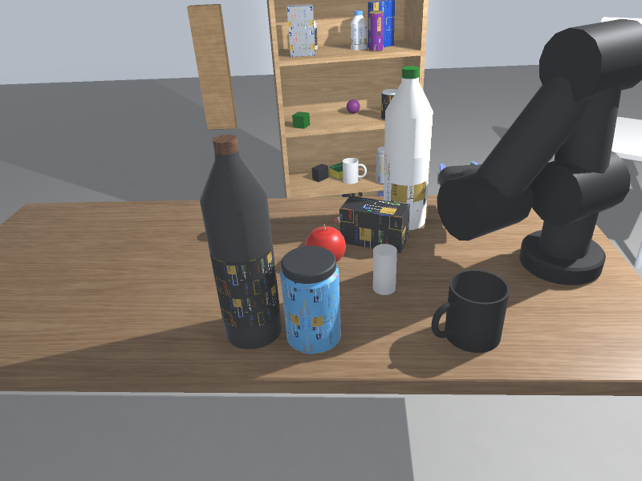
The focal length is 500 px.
Camera-to-jar at <310, 299> range in centimeters?
67.0 cm

what is distance between the box at <374, 222> and the jar at <310, 299>
Measure in centimeters.
30.9 cm

Length of the straight line joining the bottle at <241, 248> and pixel <512, 267> in centimeters?
50.6 cm

I want the one farther from the camera, the box at <374, 222> or pixel <575, 77>.
The box at <374, 222>

I'm checking: pixel <481, 393> further than 150 cm from the camera?
No

What is the true 3D distance from pixel <70, 260> to pixel <164, 368> in centimeters?
40.3 cm

Determine the distance from pixel <395, 390> to pixel <257, 220>. Measure in centimeters.
30.0 cm

Estimate how far from the lens pixel <257, 220> is. Measure in centimeters.
64.8 cm

